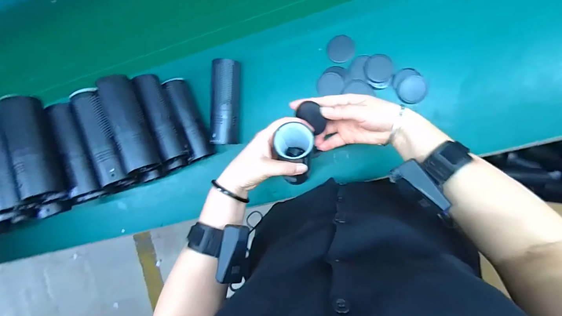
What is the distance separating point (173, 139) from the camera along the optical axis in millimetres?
487

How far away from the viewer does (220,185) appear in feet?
1.200

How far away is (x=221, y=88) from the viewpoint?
1.684 feet

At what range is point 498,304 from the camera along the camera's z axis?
16.9cm

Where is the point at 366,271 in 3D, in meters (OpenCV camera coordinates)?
(0.062, 0.082, 0.192)

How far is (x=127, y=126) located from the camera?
17.58 inches

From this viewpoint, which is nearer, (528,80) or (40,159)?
(40,159)

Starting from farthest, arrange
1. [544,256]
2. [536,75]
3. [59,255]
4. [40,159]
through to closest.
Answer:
[59,255], [536,75], [40,159], [544,256]

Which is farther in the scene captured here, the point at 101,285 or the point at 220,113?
the point at 101,285

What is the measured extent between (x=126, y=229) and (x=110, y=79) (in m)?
0.389

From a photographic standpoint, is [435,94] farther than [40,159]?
Yes

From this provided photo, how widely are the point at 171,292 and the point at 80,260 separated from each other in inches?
63.26

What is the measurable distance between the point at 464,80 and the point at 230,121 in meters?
0.446

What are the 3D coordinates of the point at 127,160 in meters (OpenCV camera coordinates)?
(-0.251, 0.004, 0.437)

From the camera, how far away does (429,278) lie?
0.172 m

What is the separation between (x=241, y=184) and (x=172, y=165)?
236 millimetres

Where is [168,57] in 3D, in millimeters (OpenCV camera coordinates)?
(-259, -231, 612)

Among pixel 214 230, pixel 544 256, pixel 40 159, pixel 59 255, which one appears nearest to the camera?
pixel 544 256

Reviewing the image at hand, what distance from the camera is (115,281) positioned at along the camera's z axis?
5.415 feet

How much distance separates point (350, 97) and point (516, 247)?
0.812 ft

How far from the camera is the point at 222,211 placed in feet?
1.187

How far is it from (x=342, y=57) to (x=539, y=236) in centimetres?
39.6

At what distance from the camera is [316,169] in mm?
539
